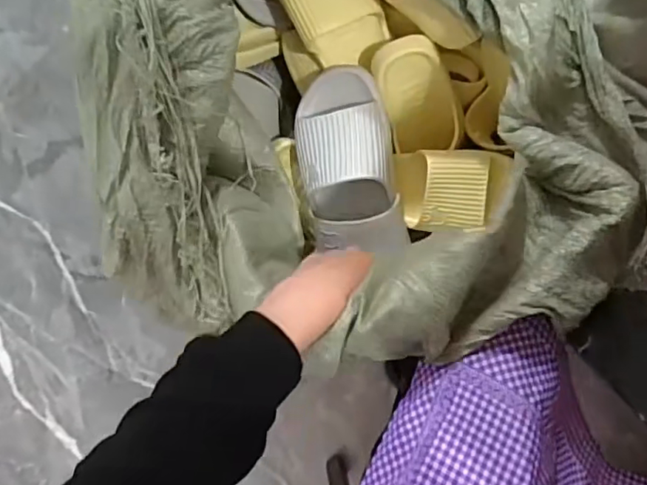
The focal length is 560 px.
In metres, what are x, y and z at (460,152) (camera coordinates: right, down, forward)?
(0.160, -0.105, 0.634)

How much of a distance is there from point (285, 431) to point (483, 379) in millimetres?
687

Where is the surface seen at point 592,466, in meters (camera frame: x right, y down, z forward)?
(0.289, 0.238, 0.597)

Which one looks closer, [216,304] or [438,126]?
[216,304]

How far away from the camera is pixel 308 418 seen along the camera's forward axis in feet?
3.52

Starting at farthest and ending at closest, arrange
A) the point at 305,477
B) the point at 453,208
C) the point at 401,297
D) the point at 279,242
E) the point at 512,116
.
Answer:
the point at 305,477 → the point at 453,208 → the point at 279,242 → the point at 512,116 → the point at 401,297

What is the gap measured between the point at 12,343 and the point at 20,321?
0.155ft

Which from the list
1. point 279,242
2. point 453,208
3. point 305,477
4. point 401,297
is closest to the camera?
point 401,297

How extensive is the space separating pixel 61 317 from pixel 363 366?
0.60 metres

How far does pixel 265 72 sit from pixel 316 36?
0.18 m

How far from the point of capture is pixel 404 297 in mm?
431

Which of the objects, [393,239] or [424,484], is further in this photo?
[393,239]

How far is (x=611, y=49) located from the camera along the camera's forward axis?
498 mm

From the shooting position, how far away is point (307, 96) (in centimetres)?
65.1

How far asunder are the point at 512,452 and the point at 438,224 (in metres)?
0.28

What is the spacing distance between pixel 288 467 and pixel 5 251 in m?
0.71

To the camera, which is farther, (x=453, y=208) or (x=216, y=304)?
(x=453, y=208)

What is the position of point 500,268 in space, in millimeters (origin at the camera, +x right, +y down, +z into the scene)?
(161, 23, 497)

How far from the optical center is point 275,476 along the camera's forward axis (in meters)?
1.08

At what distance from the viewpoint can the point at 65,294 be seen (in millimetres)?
1162

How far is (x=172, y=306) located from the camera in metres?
0.57

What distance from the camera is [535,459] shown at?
444mm

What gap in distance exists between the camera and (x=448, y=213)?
0.65 m
